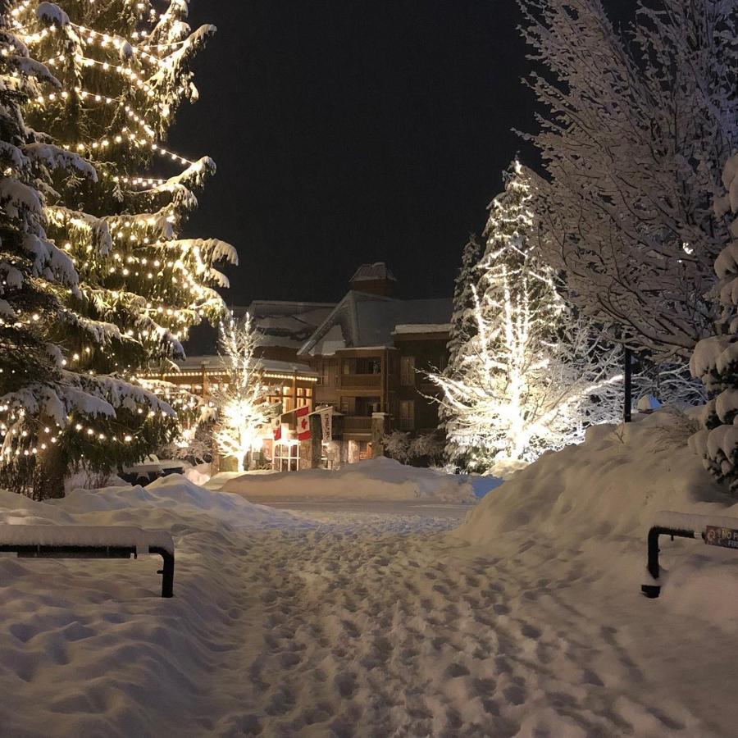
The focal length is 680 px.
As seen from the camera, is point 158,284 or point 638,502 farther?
point 158,284

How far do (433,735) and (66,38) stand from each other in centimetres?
1519

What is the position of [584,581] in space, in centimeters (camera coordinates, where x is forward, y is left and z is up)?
(717, -228, -225)

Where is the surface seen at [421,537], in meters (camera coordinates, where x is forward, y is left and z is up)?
(12.41, -0.97, -3.09)

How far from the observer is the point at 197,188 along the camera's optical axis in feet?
55.7

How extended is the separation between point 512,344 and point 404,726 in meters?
24.8

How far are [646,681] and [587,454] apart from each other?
287 inches

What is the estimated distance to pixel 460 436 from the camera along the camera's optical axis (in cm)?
3031

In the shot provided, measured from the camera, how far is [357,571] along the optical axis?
898 centimetres

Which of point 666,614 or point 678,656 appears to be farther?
point 666,614

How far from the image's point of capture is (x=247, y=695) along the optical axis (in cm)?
470

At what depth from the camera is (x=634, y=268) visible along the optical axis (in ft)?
31.6

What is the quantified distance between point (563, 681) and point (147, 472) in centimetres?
2738

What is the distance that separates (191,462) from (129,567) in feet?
130

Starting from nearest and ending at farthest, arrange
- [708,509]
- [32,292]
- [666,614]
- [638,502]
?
[666,614] → [708,509] → [638,502] → [32,292]

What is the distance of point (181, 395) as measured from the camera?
55.5 ft

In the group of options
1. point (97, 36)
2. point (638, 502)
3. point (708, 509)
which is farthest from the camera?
point (97, 36)

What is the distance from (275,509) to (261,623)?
12.4 metres

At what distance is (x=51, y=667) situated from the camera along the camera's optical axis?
4.34m

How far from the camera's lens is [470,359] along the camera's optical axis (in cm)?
2898

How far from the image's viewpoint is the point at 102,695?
13.2 ft

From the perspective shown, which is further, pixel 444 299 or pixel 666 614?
pixel 444 299

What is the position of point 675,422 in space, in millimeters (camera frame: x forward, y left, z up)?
(9469, -4277, -750)
